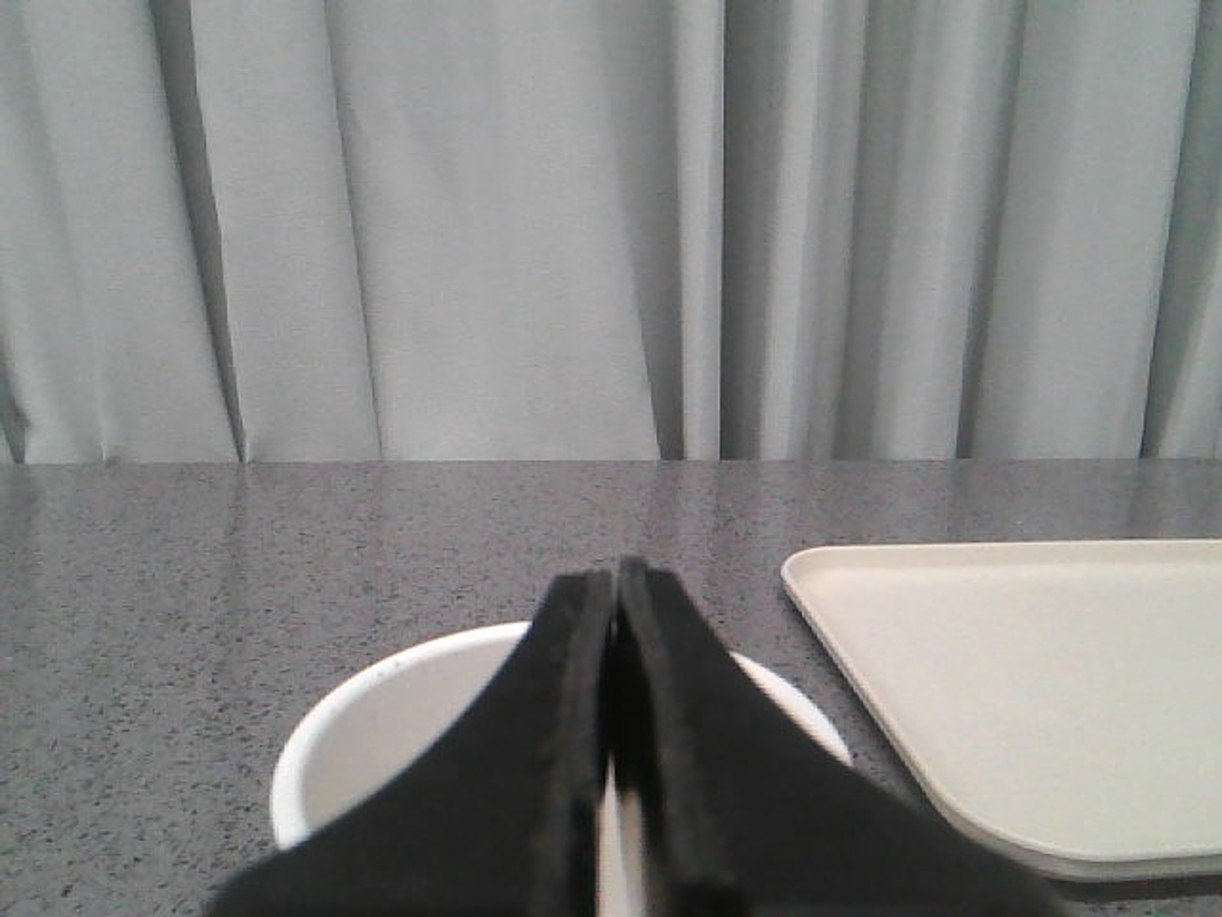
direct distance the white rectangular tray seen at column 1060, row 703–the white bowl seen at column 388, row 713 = 259 millimeters
